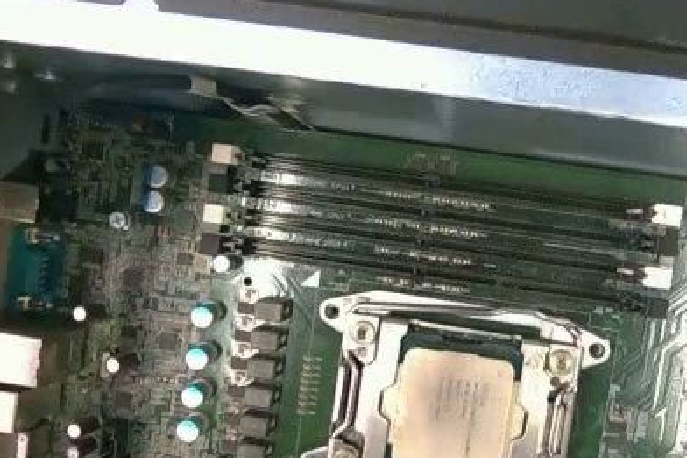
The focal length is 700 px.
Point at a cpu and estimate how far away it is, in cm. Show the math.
Position in the image: (453, 409)
Edge pixels: (381, 405), (513, 421)
Size in the image = √((513 - 381)² + (421 - 405)²) = 133 px
True size ≈ 4.7 cm
Distance = focal length · true size / size in the image = 700 · 4.7 / 133 = 24.7 cm
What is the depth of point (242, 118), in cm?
24.7
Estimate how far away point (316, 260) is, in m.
0.251
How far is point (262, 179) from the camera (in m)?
0.248
